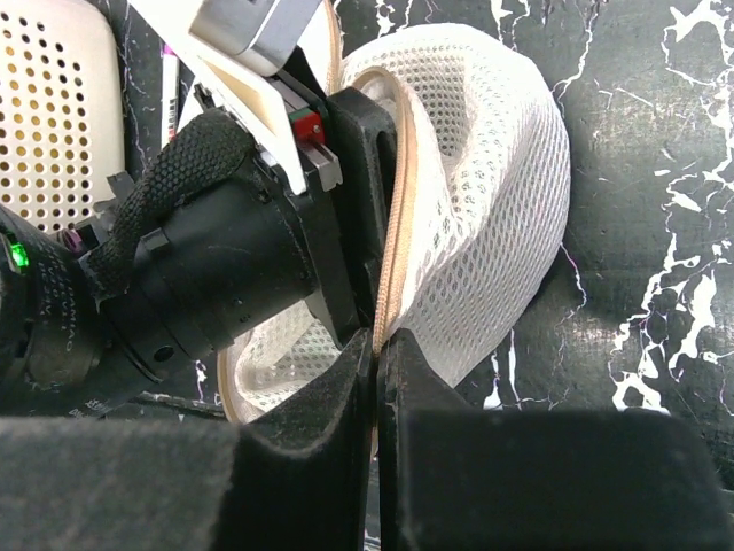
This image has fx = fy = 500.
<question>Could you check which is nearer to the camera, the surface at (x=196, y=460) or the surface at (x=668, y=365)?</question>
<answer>The surface at (x=196, y=460) is closer.</answer>
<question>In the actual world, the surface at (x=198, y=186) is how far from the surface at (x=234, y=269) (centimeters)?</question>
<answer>They're about 2.7 cm apart.</answer>
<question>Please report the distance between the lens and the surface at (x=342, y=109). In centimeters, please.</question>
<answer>About 14.1 cm.</answer>
